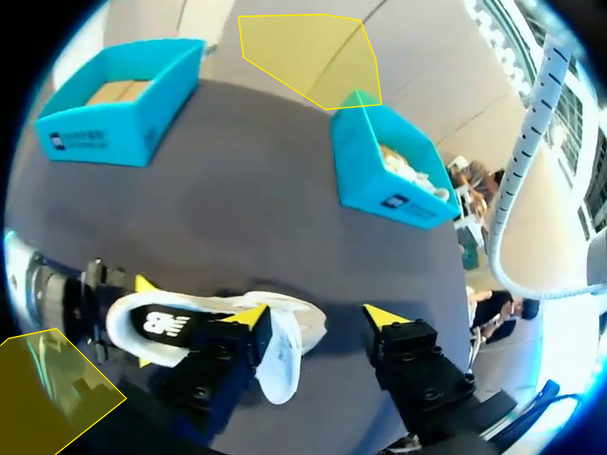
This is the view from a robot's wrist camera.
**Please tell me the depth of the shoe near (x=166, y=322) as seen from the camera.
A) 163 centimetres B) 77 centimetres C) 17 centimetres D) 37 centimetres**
C)

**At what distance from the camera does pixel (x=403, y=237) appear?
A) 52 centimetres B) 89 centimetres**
A)

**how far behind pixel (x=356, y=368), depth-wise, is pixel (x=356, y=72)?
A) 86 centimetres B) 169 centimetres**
A)

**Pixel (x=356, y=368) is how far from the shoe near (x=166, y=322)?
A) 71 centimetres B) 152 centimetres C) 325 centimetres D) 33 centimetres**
D)

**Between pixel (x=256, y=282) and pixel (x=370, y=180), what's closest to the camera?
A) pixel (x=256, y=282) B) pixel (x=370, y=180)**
A)

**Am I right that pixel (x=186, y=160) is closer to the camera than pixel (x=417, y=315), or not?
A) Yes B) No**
A)

